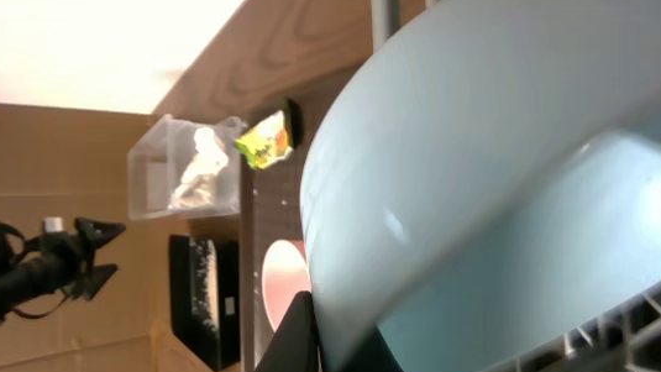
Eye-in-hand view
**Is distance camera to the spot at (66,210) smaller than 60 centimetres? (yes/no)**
No.

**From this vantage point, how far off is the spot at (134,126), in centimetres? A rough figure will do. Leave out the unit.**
109

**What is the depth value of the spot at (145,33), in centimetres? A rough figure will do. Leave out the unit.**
64

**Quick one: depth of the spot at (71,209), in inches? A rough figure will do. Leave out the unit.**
39

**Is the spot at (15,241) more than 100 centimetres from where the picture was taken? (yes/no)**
No.

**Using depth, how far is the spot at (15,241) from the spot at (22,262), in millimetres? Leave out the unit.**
43

